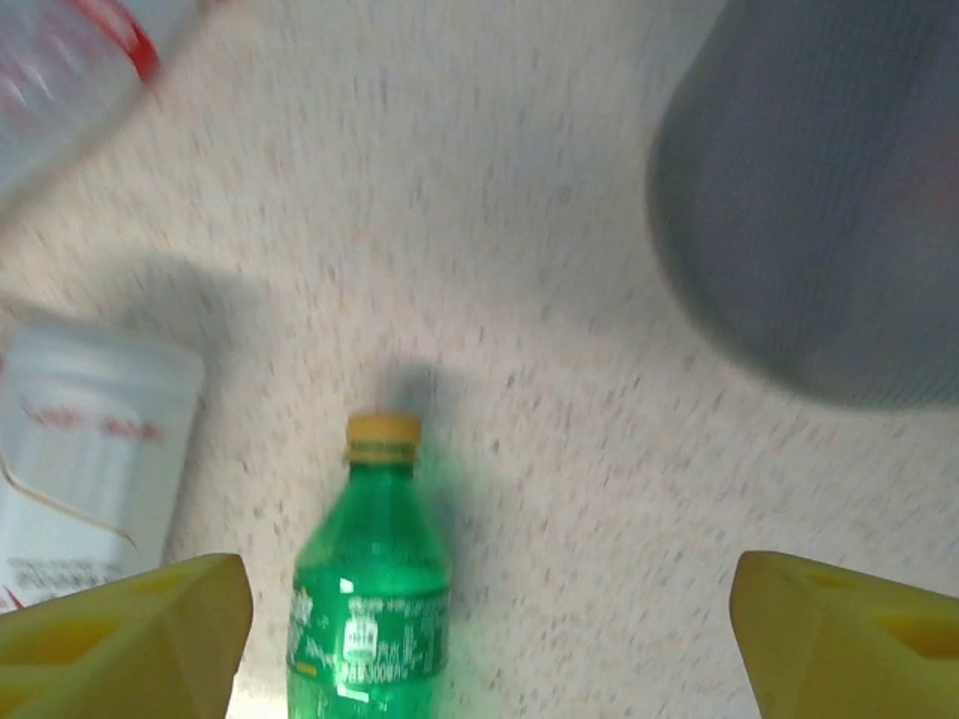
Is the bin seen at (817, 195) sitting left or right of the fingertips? right
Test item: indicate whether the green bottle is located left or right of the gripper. left
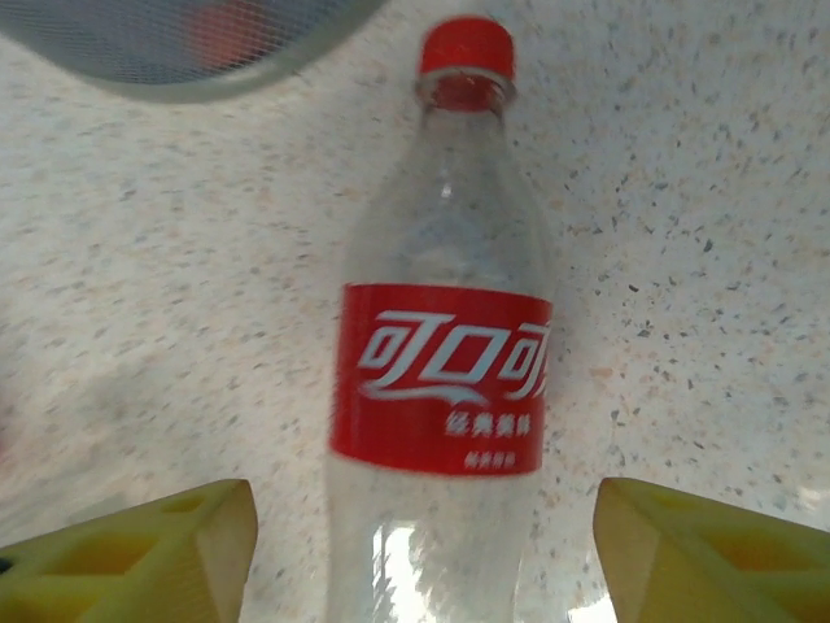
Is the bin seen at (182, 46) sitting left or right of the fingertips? left
